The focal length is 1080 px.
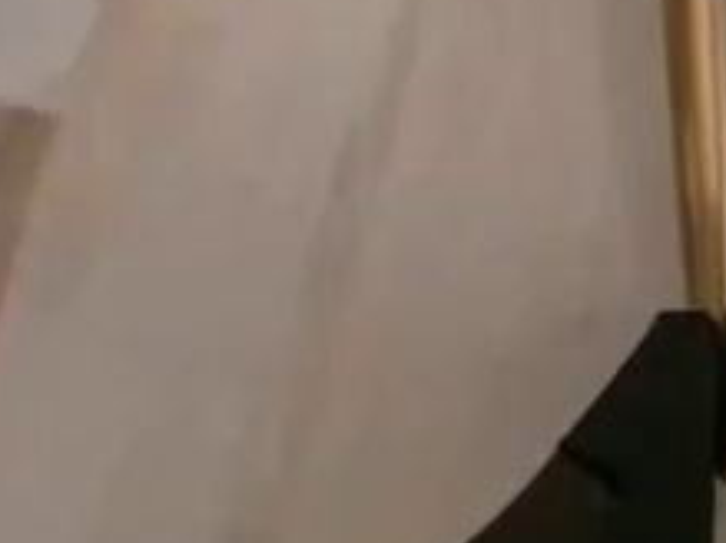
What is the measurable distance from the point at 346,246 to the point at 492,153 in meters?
0.02

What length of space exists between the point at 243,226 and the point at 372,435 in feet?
0.07

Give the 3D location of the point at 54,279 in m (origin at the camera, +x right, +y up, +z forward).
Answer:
(-0.028, 0.000, 0.111)

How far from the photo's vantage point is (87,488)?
108mm

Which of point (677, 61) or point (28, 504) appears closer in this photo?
point (677, 61)

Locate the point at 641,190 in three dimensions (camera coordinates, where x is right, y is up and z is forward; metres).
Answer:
(0.023, 0.007, 0.089)

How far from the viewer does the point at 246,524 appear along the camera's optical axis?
0.333 ft

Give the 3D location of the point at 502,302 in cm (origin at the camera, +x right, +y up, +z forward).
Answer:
(1.2, -0.3, 9.4)

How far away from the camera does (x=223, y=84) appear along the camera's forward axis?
0.11 metres

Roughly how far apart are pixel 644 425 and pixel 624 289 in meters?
0.02

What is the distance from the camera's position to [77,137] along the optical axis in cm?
11.1

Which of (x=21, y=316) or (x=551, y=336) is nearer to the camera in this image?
(x=551, y=336)

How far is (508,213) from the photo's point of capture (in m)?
0.09

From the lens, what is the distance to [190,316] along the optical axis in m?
0.10

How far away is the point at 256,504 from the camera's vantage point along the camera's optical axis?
3.99 inches

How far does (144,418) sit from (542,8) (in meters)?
0.05

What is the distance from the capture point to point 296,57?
0.10m

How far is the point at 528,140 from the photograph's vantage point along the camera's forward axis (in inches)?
3.68

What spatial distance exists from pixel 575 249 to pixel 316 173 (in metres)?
0.03
